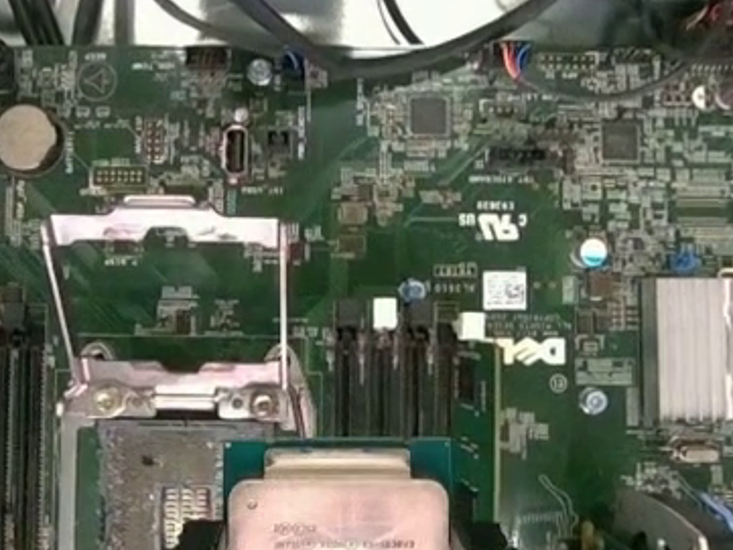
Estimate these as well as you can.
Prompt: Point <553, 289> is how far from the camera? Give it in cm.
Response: 24.8 centimetres.

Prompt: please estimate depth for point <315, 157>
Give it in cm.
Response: 24.4 centimetres.

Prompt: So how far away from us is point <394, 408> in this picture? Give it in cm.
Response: 24.1 centimetres.

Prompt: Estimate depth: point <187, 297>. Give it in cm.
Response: 24.0 centimetres.

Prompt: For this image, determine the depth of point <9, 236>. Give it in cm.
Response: 23.6 centimetres.

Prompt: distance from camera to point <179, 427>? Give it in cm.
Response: 23.4 centimetres.

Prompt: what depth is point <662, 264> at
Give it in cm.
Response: 25.1 centimetres.

